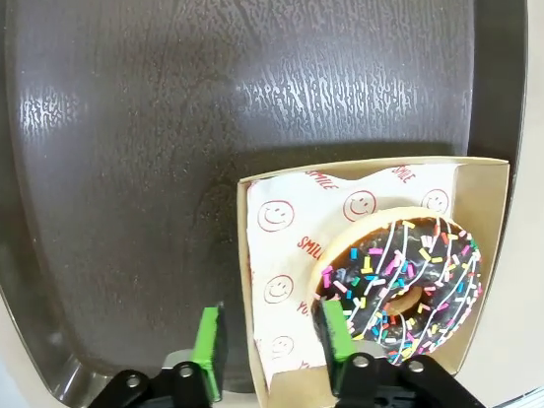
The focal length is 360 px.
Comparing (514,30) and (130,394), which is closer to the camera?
(130,394)

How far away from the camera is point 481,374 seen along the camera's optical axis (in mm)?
267

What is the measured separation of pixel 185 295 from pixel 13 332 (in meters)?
0.143

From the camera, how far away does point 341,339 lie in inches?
4.44

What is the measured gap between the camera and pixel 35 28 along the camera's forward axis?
0.461 feet

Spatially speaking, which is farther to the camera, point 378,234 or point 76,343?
point 76,343

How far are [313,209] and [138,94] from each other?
0.101m

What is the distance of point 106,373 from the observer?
0.216m

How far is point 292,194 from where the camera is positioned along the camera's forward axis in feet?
0.516

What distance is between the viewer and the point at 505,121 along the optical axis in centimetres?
15.8

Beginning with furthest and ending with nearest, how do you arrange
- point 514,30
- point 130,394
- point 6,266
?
point 6,266 → point 514,30 → point 130,394

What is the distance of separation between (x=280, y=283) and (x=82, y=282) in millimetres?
120

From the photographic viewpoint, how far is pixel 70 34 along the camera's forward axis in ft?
0.476

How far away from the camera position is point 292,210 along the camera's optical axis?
15.9cm

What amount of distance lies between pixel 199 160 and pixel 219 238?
0.043m

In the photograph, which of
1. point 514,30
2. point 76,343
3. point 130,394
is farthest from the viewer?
point 76,343

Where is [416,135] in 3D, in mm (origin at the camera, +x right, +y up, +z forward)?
(77, 37, 178)

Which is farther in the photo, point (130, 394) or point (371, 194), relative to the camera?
point (371, 194)

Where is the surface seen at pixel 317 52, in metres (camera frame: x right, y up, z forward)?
(0.022, 0.073, 0.160)

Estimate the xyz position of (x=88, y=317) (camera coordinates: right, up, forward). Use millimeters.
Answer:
(-117, -72, 199)

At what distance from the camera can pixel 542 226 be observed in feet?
0.717

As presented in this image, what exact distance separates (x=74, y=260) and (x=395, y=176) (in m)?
0.182

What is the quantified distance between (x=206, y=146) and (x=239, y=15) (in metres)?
0.066
